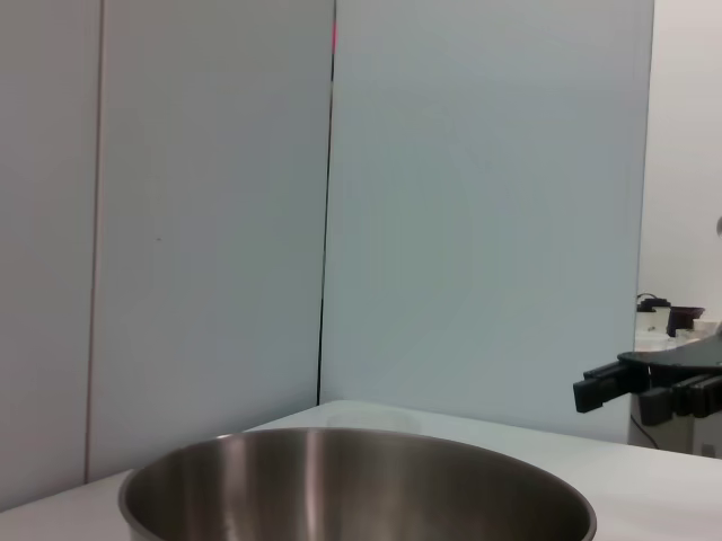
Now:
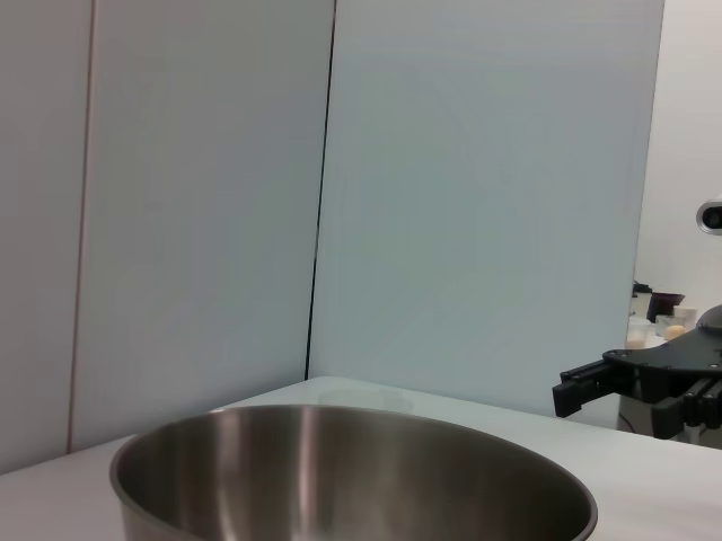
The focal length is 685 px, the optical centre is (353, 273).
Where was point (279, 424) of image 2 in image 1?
[284, 447]
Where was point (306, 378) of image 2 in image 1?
[318, 401]
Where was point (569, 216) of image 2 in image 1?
[569, 232]
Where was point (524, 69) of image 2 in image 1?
[518, 89]
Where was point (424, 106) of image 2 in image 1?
[423, 129]
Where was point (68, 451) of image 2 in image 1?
[85, 481]
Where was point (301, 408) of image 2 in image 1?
[306, 431]
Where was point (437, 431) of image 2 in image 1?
[440, 449]
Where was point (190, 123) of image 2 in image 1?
[193, 156]
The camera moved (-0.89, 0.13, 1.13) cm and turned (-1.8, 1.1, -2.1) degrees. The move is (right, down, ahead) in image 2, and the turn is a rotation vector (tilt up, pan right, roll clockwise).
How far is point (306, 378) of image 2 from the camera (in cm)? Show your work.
Match in image 1: (318, 401)
Lens distortion: small
Corrected for the turn = (318, 401) rotated by (1.8, -1.1, 2.1) degrees = (301, 377)
Disparity in x = 301 − 306 = -5 px, too small to triangulate
Depth by eye ≈ 93.6 cm
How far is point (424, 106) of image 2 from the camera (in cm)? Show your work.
Match in image 1: (423, 129)
Lens distortion: small
Corrected for the turn = (423, 129) rotated by (1.8, -1.1, 2.1) degrees = (416, 109)
Disparity in x = 416 − 424 = -8 px, too small to triangulate
Depth by eye ≈ 84.2 cm
